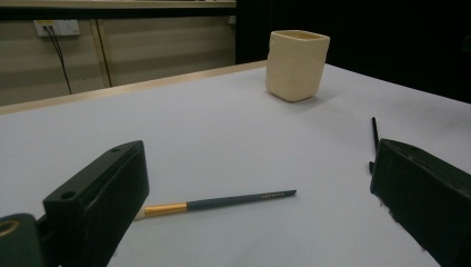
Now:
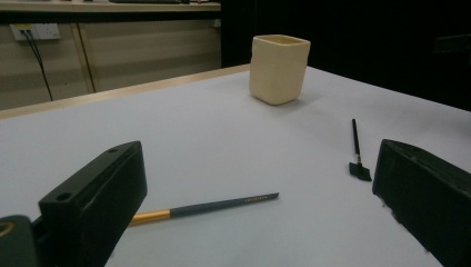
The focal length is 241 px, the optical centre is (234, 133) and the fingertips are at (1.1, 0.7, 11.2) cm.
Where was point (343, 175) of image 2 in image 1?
[363, 174]
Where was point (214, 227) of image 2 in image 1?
[231, 222]
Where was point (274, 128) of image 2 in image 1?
[291, 125]
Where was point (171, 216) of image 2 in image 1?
[187, 209]
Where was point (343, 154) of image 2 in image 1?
[363, 152]
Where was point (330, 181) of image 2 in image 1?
[349, 180]
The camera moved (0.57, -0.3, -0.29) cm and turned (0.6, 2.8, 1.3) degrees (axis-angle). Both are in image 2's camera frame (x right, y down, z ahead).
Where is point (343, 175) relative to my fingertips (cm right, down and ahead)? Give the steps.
Match in image 1: (363, 174)
Lens distortion: small
Without the rotation = (363, 174) rotated by (-0.6, -2.8, -1.3) degrees = (349, 173)
Parallax in x = 349 - 343 = 6 px, too small to triangulate
Depth ~ 28.6 cm
Right of the camera = (x - centre x) * depth / focal length = (343 - 234) * 28.6 / 241 = 12.9 cm
Down from the camera = (y - centre y) * depth / focal length = (175 - 133) * 28.6 / 241 = 5.0 cm
Offset = (right, down, depth) - fingertips = (12.9, 5.0, 28.6) - (1.1, 0.7, 11.2) = (11.8, 4.3, 17.4) cm
If I closed now, would that point be between the fingertips? no
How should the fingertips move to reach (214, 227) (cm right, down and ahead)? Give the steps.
Match in image 1: (231, 222)
Lens distortion: small
Without the rotation = (231, 222) rotated by (-0.6, -2.8, -1.3) degrees = (221, 225)
Parallax in x = 221 - 214 = 7 px, too small to triangulate
Depth ~ 21.3 cm
Right of the camera = (x - centre x) * depth / focal length = (214 - 234) * 21.3 / 241 = -1.8 cm
Down from the camera = (y - centre y) * depth / focal length = (227 - 133) * 21.3 / 241 = 8.3 cm
Offset = (right, down, depth) - fingertips = (-1.8, 8.3, 21.3) - (1.1, 0.7, 11.2) = (-2.9, 7.6, 10.1) cm
If I closed now, would that point be between the fingertips? no
